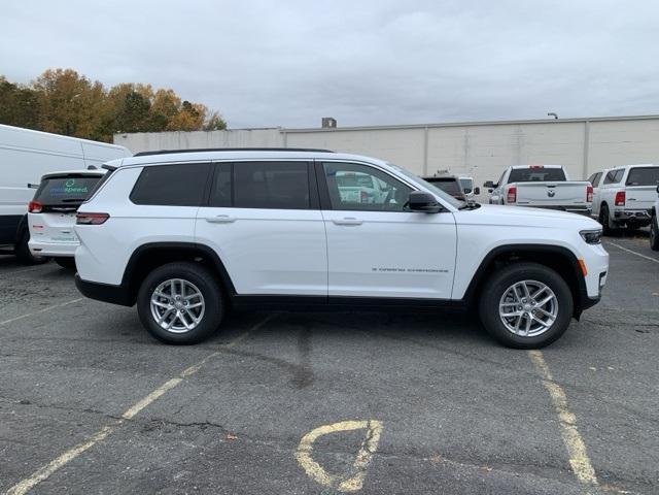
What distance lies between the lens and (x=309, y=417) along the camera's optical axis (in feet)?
12.5

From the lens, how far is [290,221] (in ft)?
17.0

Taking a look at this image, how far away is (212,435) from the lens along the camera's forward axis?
140 inches

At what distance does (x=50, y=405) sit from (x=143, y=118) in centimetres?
5575

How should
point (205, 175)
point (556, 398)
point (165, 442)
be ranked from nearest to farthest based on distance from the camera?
point (165, 442), point (556, 398), point (205, 175)

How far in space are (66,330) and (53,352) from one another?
0.81 m

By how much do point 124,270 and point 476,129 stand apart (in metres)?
23.2

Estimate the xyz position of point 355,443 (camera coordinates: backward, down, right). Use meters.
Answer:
(-3.42, 1.22, 0.16)

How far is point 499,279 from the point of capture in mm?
5066

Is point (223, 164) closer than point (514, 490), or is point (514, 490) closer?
point (514, 490)

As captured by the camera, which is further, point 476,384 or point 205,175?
point 205,175

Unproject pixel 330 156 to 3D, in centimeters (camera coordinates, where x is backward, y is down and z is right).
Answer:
(-536, -89, 1)

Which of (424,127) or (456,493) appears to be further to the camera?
(424,127)

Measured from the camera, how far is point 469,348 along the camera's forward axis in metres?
5.23

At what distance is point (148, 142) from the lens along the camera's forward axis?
110 ft

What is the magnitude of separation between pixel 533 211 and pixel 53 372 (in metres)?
4.65

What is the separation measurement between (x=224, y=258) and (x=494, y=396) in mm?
2700

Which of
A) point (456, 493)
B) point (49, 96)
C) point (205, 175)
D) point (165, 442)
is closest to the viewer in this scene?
point (456, 493)

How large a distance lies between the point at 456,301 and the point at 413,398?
133 centimetres

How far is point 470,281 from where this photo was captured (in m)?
5.09

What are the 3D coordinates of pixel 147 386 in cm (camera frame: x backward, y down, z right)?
(-439, 111, -145)

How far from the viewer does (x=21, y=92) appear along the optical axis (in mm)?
51781

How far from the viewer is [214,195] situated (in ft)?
17.6
